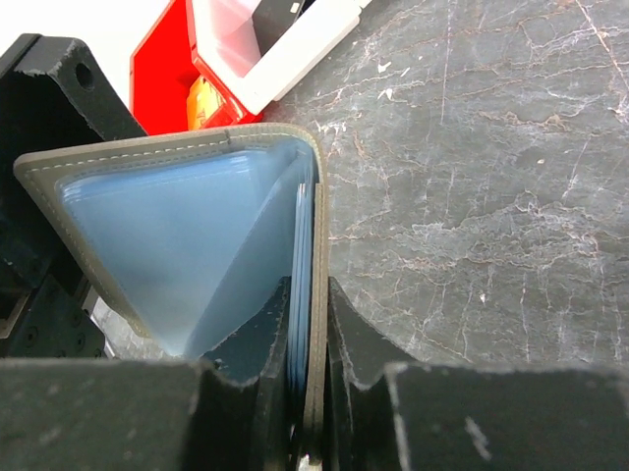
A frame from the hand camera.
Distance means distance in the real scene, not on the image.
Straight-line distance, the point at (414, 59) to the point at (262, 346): 10.4 inches.
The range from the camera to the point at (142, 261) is 5.4 inches.
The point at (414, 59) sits 11.5 inches from the camera.
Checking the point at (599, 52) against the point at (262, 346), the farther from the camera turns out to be the point at (599, 52).
